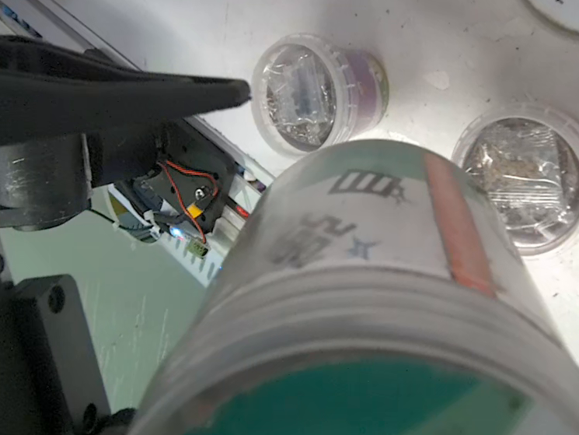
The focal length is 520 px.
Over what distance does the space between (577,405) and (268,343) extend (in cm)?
4.3

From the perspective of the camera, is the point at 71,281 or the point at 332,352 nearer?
the point at 332,352

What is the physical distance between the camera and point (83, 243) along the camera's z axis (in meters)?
0.606

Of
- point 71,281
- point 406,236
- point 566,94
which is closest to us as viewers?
point 406,236

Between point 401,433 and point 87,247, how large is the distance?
57.5cm

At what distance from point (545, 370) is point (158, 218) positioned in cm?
45.8

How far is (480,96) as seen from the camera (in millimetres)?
293

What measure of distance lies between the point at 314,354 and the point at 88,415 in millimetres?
142

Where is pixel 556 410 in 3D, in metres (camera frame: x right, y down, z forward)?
(0.036, 0.024, 0.069)

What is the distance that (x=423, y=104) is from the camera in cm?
31.7

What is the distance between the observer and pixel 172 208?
495 millimetres

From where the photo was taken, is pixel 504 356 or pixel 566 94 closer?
pixel 504 356

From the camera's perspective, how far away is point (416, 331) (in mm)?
70

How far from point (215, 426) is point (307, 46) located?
9.39 inches

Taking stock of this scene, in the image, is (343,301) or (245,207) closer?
(343,301)

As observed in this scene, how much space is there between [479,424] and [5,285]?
149 mm

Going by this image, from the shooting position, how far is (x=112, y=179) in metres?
0.450

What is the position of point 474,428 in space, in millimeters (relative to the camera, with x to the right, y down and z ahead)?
(25, 26, 71)

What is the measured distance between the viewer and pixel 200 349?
0.081m

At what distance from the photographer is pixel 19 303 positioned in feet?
0.560

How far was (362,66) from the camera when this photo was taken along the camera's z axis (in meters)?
0.307

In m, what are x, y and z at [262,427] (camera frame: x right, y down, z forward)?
(-0.003, 0.026, 0.077)

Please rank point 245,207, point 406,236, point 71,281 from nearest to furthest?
point 406,236 → point 71,281 → point 245,207
